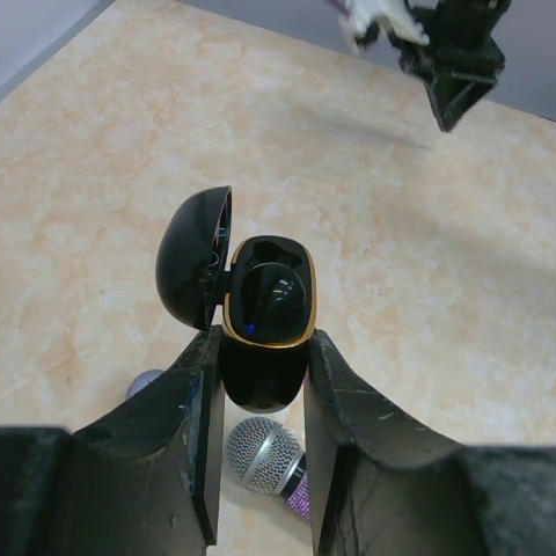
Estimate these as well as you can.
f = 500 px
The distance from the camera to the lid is 4.5 inches.
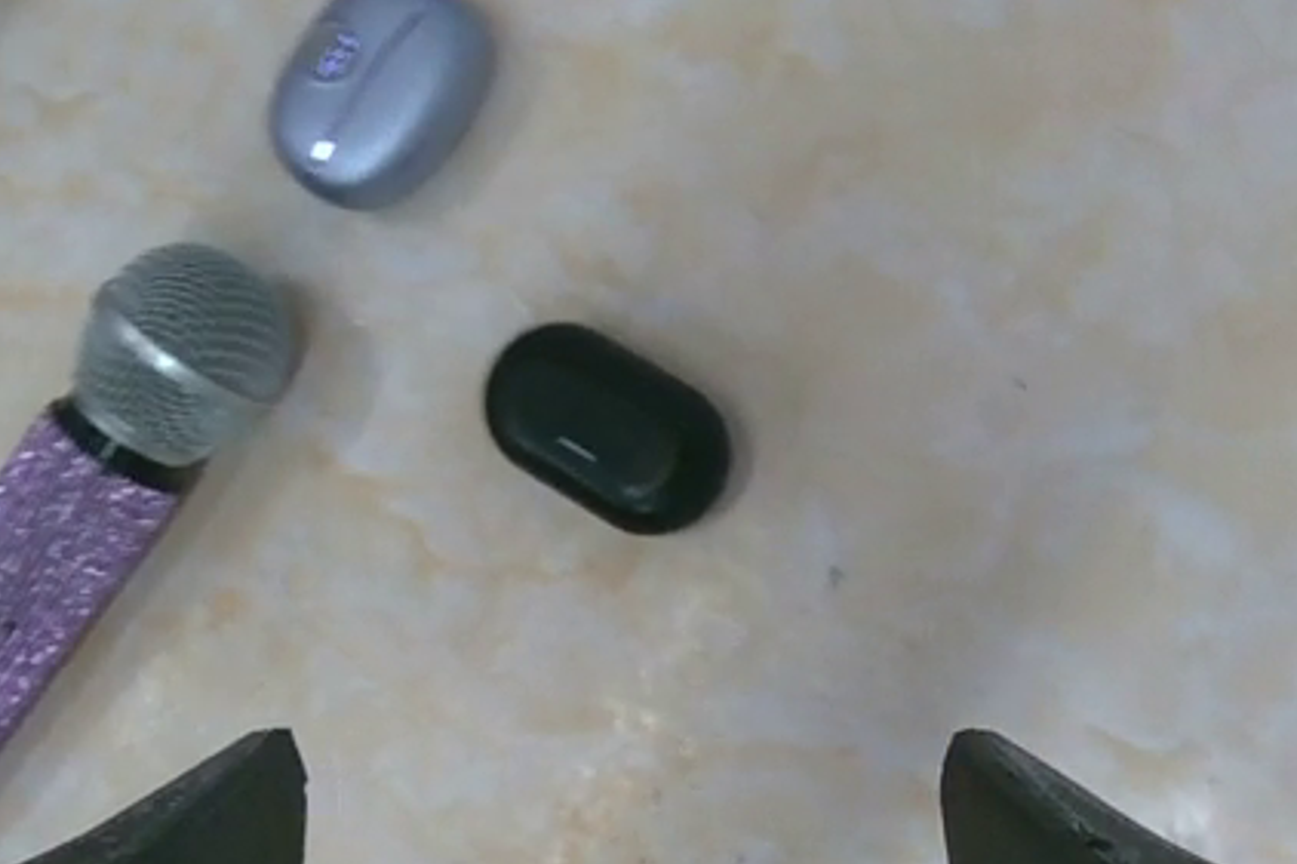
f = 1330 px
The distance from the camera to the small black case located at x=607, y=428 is 12.7 inches.
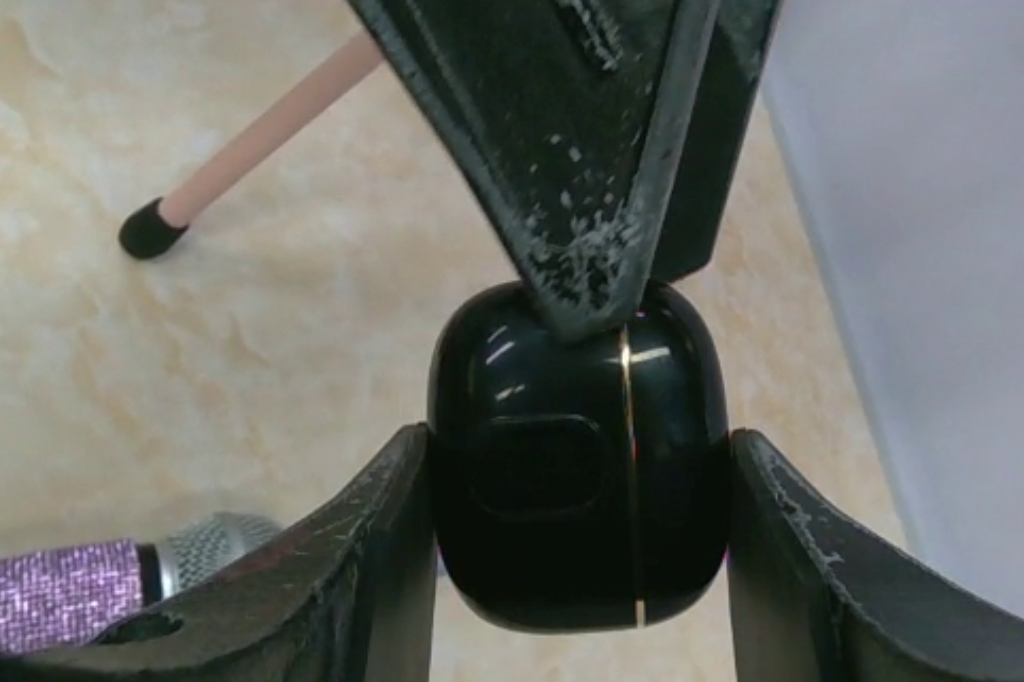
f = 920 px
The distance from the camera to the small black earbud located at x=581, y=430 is 5.0 inches.
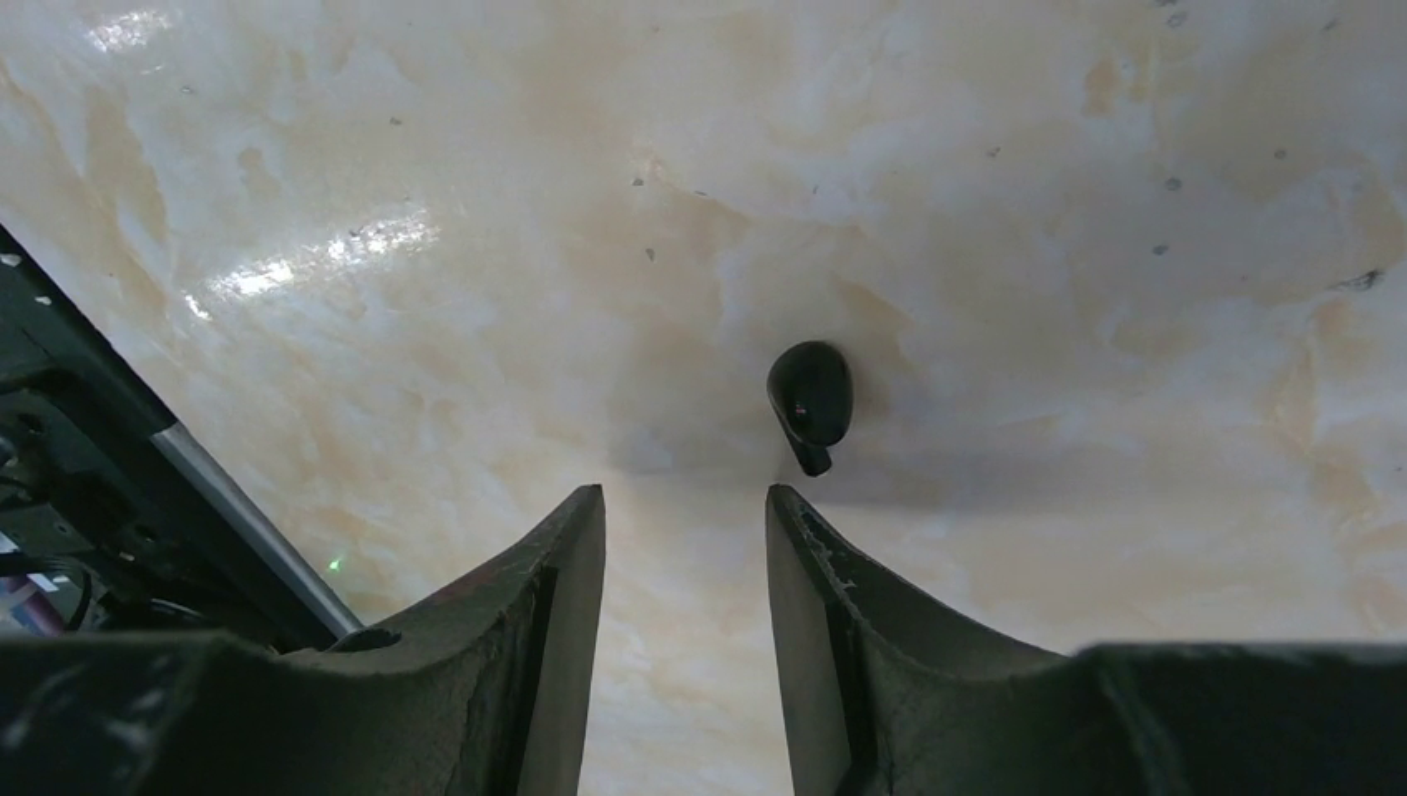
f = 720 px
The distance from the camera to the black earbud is 5.0 inches.
